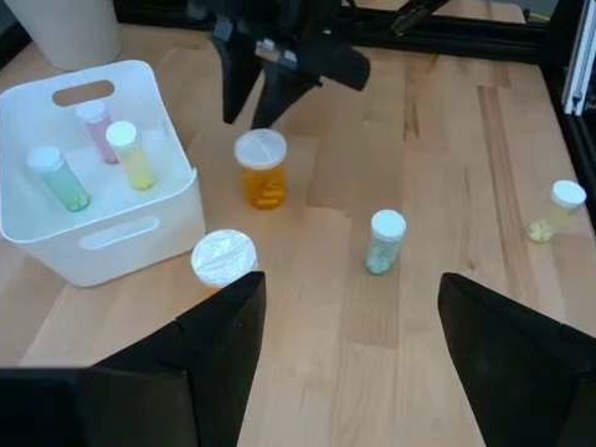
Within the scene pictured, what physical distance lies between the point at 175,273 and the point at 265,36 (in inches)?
8.48

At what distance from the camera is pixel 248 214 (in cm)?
39.4

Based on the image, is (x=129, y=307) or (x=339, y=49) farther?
(x=129, y=307)

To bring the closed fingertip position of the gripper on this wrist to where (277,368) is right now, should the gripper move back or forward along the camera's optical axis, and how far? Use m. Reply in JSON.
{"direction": "forward", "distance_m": 0.195}

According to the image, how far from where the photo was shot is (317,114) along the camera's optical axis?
48.5cm

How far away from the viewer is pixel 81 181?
16.33 inches

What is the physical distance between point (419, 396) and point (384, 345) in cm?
4.4

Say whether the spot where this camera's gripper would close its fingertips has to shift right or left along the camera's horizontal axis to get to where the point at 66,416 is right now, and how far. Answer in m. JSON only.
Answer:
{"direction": "left", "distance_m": 0.036}

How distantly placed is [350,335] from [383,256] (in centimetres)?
6.9

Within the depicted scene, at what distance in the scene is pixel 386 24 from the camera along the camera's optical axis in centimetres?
57.1

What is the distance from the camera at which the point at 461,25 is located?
0.58 metres

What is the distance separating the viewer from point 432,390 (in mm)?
291

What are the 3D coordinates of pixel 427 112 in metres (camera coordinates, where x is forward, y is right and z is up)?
(0.487, 0.159, 0.136)

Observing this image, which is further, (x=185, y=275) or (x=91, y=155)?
(x=91, y=155)

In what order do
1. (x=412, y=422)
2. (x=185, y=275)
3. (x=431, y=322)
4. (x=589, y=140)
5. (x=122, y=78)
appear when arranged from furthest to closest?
(x=589, y=140) → (x=122, y=78) → (x=185, y=275) → (x=431, y=322) → (x=412, y=422)

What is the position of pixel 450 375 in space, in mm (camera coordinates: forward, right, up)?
(297, 115, -115)

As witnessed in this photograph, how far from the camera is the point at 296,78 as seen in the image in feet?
1.12

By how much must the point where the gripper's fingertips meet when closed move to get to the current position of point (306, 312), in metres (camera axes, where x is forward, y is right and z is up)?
(0.222, -0.008, -0.053)

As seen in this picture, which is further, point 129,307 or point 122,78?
point 122,78

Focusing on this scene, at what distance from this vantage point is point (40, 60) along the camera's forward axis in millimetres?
556

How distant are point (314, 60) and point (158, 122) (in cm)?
21.4

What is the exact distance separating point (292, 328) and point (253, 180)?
0.14 m

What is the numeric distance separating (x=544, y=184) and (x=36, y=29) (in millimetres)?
617

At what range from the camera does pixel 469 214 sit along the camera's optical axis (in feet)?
1.28

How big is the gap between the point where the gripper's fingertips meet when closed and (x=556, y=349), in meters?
0.05

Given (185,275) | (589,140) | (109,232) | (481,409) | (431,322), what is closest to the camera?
(481,409)

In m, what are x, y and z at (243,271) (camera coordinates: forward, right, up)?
(0.279, -0.037, -0.033)
